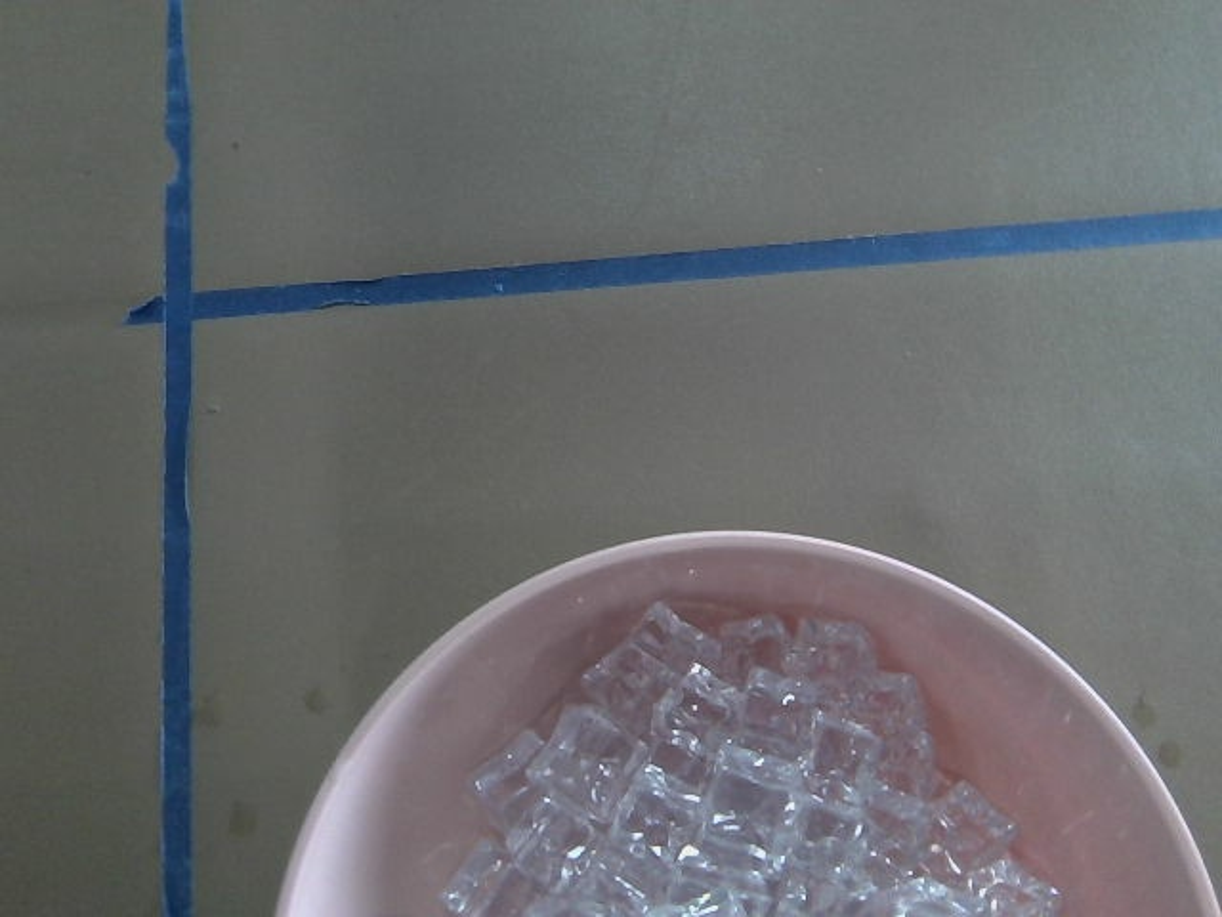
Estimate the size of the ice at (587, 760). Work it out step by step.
True size: about 2.7 cm
Edge pixels: (561, 803), (612, 722)
Apparent size = sqrt((612 - 561)^2 + (803 - 722)^2) = 96 px
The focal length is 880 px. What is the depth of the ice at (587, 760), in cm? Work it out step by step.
Depth = focal length * true size / apparent size = 880 * 2.7 / 96 = 24.8 cm
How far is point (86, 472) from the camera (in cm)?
30.8
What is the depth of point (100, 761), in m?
0.297
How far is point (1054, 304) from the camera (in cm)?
29.7
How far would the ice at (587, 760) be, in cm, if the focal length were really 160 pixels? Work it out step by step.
Depth = focal length * true size / apparent size = 160 * 2.7 / 96 = 4.5 cm
